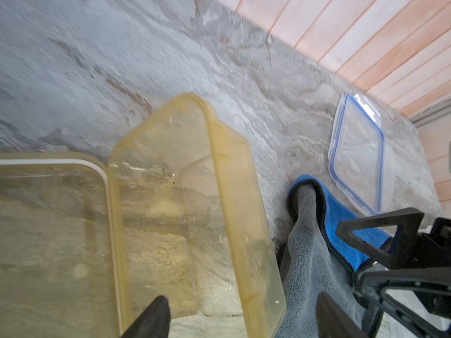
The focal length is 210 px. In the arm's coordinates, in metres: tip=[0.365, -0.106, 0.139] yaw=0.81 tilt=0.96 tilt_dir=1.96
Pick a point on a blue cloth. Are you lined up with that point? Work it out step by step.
Blue cloth: pixel (337, 213)
Going straight down, the gripper lands at: (175, 288)
Gap right in the image ≈ 0.189 m
Gap up in the image ≈ 0.081 m
Image right, in the arm's axes = (cos(yaw), sin(yaw)) = (cos(0.81), sin(0.81)) = (0.689, 0.724)
Image up, in the arm's axes = (-sin(yaw), cos(yaw)) = (-0.724, 0.689)
Move = gap right · image right + gap up · image up = 0.189 · (0.689, 0.724) + 0.081 · (-0.724, 0.689) = (0.072, 0.193) m
New position = tip + move = (0.365, -0.106) + (0.072, 0.193) = (0.437, 0.087) m
Length of the move = √(0.072² + 0.193²) = 0.206 m
Lined up (within 0.02 m)? 0.206 ≥ 0.02, so no
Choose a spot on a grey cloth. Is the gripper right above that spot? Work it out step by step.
Grey cloth: pixel (312, 271)
Going straight down, the gripper lands at: (175, 288)
Gap right in the image ≈ 0.146 m
Gap up in the image ≈ 0.013 m
Image right, in the arm's axes = (cos(yaw), sin(yaw)) = (cos(0.81), sin(0.81)) = (0.689, 0.724)
Image up, in the arm's axes = (-sin(yaw), cos(yaw)) = (-0.724, 0.689)
Move = gap right · image right + gap up · image up = 0.146 · (0.689, 0.724) + 0.013 · (-0.724, 0.689) = (0.091, 0.115) m
New position = tip + move = (0.365, -0.106) + (0.091, 0.115) = (0.456, 0.009) m
Length of the move = √(0.091² + 0.115²) = 0.147 m
Lined up (within 0.02 m)? 0.147 ≥ 0.02, so no
